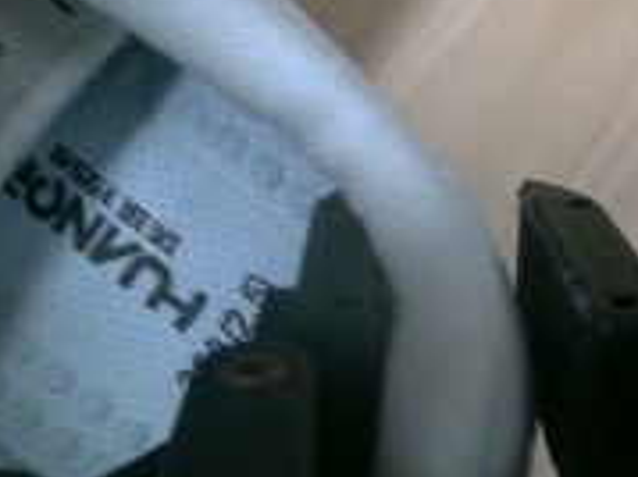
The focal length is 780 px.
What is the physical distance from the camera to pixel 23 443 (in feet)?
0.481

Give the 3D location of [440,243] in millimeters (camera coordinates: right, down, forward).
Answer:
(13, 1, 83)

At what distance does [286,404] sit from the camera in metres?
0.066

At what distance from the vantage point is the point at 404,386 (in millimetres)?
80

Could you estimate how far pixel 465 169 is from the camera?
6.47 inches

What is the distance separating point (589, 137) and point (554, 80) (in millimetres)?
14

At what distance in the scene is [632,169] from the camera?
0.161 metres

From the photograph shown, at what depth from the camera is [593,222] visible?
0.297ft

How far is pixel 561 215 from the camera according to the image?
0.306ft

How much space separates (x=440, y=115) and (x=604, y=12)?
0.136ft

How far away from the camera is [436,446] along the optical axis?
7.7 cm

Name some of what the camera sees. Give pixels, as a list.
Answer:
- printed insole (105, 240)

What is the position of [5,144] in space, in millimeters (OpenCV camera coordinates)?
(-50, -15, 127)
